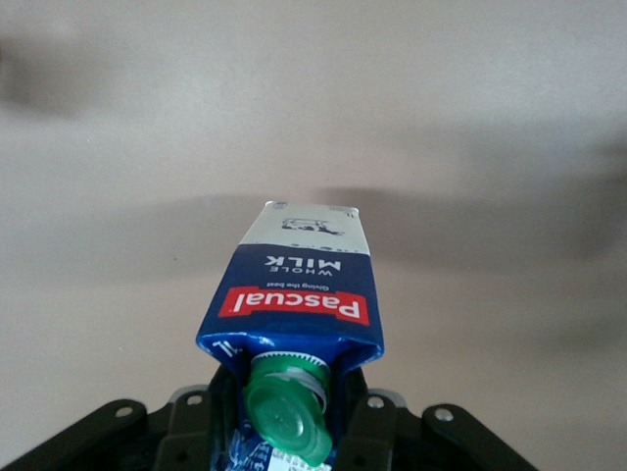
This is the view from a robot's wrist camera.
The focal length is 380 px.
Depth reading at the green cap near (286, 413)?
Options: 6 centimeters | 13 centimeters

13 centimeters

The surface at (189, 340) vs the surface at (108, 89): is the first one nearer the camera?
Options: No | Yes

No

In this image, which is closer: the surface at (11, 306) or the surface at (114, 102)?
Options: the surface at (114, 102) | the surface at (11, 306)

the surface at (114, 102)

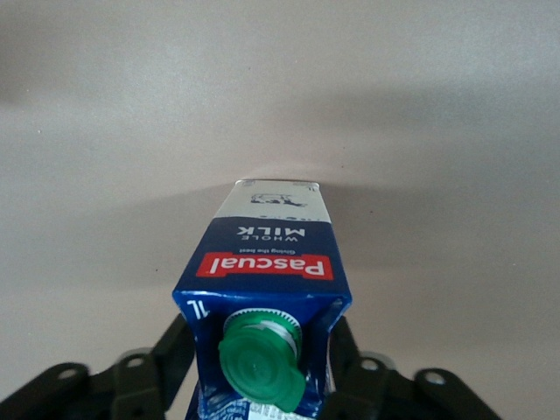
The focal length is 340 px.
Depth reading at the carton near (270, 255)?
Options: 2 centimeters | 8 centimeters | 4 centimeters | 15 centimeters

15 centimeters

In this image, which is closer: the surface at (91, 332) or the surface at (360, 141)?
Options: the surface at (360, 141) | the surface at (91, 332)

the surface at (360, 141)

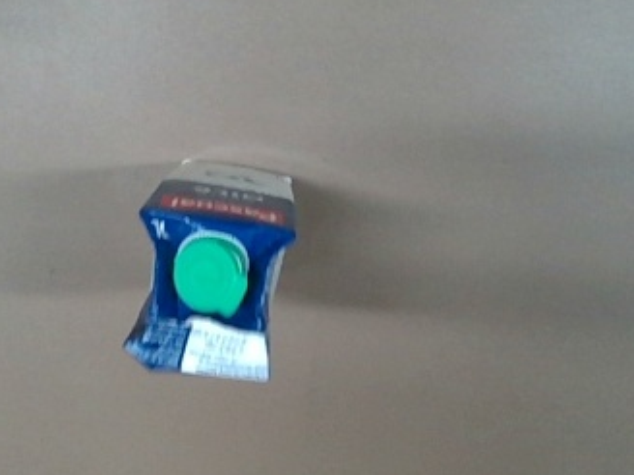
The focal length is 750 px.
Depth reading at the milk near (213, 279)?
Options: 48 centimeters | 21 centimeters | 14 centimeters | 32 centimeters

32 centimeters

In this image, which is closer: the surface at (252, 230) or the surface at (576, 91)?
Options: the surface at (252, 230) | the surface at (576, 91)

the surface at (252, 230)

